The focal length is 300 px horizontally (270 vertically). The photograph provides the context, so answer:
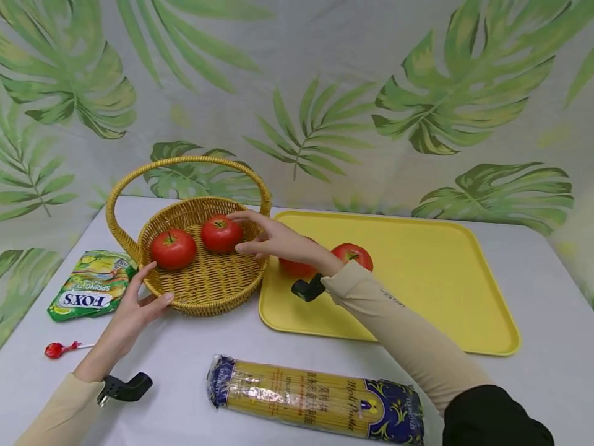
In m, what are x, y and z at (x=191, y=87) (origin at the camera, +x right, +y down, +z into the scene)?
(-0.172, -0.246, 0.472)

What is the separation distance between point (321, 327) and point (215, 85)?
18.71 inches

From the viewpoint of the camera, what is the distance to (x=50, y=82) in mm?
458

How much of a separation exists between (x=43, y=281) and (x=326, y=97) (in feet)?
2.020

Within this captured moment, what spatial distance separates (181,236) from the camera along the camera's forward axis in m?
0.533

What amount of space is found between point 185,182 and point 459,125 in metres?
0.539

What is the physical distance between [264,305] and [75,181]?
1.524ft

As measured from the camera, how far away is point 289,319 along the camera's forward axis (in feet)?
1.687

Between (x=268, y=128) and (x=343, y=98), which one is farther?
(x=268, y=128)

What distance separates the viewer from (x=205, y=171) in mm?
620

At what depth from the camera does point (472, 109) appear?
49.3 cm

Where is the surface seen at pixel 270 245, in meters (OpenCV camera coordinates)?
(-0.038, 0.036, 0.421)

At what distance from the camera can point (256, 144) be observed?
561mm

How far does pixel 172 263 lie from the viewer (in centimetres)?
52.2

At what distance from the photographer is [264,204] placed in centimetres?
48.7

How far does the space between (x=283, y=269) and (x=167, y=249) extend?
225 mm

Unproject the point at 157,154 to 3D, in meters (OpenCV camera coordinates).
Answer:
(-0.288, -0.158, 0.593)

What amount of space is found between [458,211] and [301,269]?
1.235 ft

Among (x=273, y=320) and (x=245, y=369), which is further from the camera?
(x=273, y=320)

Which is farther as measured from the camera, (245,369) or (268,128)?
(268,128)

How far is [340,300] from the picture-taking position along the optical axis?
1.288ft
